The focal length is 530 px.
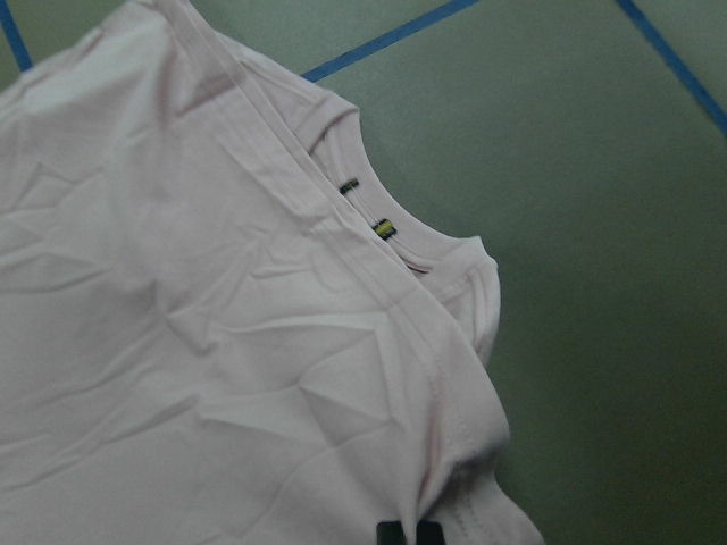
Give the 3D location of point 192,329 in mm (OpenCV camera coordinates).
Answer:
(-99, 34, 301)

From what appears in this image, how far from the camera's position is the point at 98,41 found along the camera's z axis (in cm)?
37.1

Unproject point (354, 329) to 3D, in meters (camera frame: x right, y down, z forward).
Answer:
(-0.005, 0.032, 0.282)

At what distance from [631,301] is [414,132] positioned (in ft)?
0.563

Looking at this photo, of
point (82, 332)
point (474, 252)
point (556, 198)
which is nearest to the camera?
point (474, 252)

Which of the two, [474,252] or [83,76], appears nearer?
[474,252]

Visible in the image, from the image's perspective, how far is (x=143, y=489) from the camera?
10.95 inches

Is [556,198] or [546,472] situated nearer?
[546,472]

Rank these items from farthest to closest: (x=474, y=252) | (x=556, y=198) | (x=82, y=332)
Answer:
(x=556, y=198) → (x=82, y=332) → (x=474, y=252)

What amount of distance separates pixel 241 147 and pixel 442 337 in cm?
17.6

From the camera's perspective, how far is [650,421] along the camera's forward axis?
29.4 cm

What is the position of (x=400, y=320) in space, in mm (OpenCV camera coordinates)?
(19, 27, 279)

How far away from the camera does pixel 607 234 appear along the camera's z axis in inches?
12.75

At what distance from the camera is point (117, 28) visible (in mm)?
372

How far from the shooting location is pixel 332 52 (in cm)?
37.0

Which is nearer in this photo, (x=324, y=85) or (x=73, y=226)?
(x=73, y=226)

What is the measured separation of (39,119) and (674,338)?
1.375ft

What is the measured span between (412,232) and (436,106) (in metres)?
0.101

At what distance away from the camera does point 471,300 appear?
0.274m

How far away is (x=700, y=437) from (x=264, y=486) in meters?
0.239

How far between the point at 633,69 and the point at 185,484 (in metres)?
0.378

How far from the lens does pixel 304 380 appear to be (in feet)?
0.920

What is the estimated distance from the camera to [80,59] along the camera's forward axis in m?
0.366
